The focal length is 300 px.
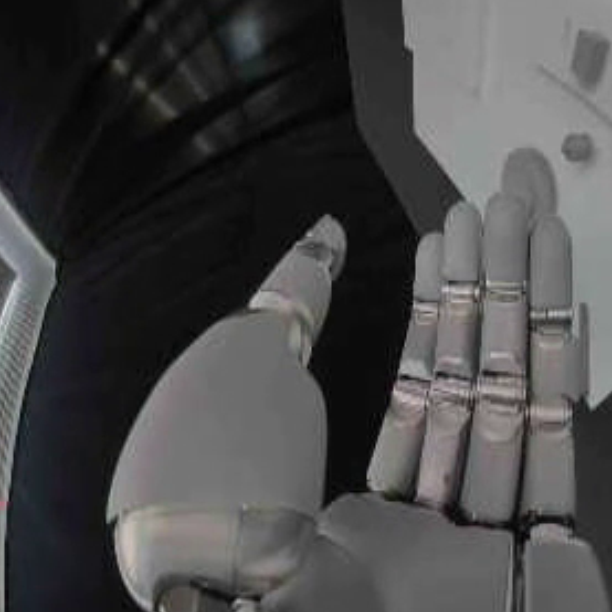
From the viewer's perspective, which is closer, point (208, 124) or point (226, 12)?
point (226, 12)

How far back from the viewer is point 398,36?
0.34 metres

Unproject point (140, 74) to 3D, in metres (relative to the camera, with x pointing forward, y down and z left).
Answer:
(1.060, -0.786, 0.729)

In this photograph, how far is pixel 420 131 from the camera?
14.97 inches

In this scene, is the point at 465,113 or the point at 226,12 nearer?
the point at 465,113

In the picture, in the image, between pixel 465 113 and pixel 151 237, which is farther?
pixel 151 237

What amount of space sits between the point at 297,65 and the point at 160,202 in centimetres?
85.5

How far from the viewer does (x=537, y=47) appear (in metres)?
0.14

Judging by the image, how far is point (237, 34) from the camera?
1.03 meters

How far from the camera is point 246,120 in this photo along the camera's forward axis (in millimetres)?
1300

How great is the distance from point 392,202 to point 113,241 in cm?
140.6

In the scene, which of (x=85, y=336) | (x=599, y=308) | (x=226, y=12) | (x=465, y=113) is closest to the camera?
(x=599, y=308)

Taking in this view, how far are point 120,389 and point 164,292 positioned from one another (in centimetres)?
33.5

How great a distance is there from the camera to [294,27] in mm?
1040

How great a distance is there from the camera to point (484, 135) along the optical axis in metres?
0.24

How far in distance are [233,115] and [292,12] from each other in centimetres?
45.3

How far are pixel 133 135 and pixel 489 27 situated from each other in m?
1.51

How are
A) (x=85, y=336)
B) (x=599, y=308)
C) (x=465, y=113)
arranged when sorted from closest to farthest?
(x=599, y=308)
(x=465, y=113)
(x=85, y=336)

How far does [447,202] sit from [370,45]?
10.93 inches

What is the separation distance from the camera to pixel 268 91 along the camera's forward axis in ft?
4.01

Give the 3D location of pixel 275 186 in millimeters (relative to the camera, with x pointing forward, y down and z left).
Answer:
(1191, -386, 131)

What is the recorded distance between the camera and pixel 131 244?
136.7 cm

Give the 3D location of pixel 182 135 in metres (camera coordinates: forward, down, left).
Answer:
(1.295, -0.638, 0.597)
